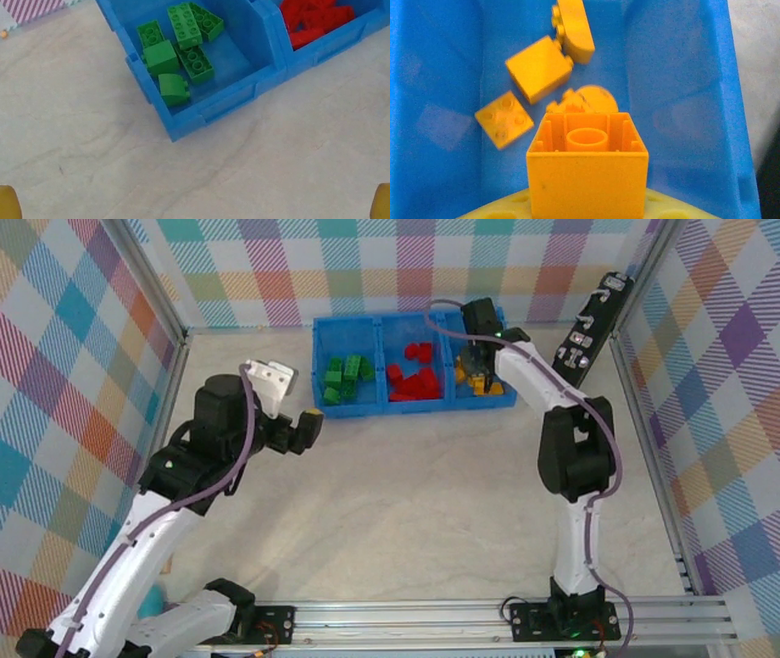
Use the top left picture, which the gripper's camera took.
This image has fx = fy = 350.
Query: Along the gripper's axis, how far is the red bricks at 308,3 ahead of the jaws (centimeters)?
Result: 40.8 centimeters
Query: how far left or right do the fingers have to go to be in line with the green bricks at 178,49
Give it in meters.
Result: left 0.018 meters
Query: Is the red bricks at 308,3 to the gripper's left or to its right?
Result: right
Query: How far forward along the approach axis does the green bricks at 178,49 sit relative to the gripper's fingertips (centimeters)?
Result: 37.4 centimeters
